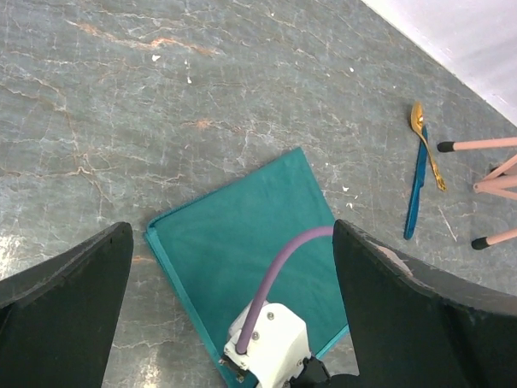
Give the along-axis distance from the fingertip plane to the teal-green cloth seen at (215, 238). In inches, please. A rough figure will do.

6 inches

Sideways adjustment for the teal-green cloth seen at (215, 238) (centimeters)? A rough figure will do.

left 2 centimeters

